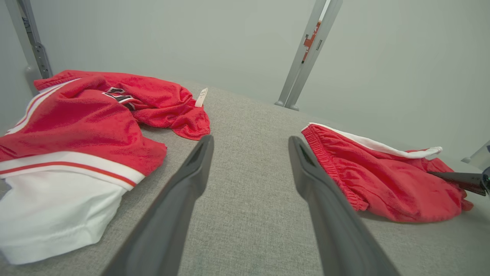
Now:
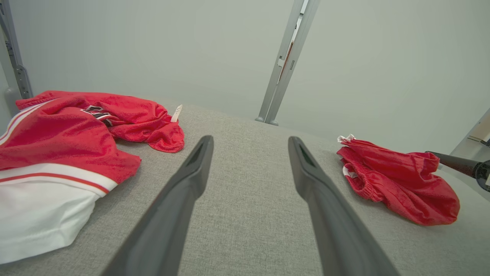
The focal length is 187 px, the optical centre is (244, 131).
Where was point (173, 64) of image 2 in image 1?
[191, 42]
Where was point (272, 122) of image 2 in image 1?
[293, 106]
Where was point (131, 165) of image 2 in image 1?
[157, 155]
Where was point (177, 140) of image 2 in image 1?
[203, 127]
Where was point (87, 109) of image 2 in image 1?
[108, 91]
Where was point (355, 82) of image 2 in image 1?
[388, 66]
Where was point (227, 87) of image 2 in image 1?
[247, 68]
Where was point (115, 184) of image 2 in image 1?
[142, 176]
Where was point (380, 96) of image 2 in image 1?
[413, 83]
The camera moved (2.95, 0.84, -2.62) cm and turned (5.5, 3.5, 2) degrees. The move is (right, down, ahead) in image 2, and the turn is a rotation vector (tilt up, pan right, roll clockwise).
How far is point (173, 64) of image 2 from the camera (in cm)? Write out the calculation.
Match in image 1: (191, 42)
Lens distortion: small
With the camera's turn undone = (191, 42) rotated by (-5.5, -3.5, -2) degrees = (178, 64)
Disparity in x = 178 − 173 = 5 px, too small to triangulate
Depth ≈ 72.7 cm
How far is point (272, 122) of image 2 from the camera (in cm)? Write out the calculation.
Match in image 1: (293, 106)
Lens distortion: small
With the camera's turn undone = (293, 106) rotated by (-5.5, -3.5, -2) degrees = (280, 123)
Disparity in x = 280 − 272 = 8 px, too small to triangulate
Depth ≈ 84.5 cm
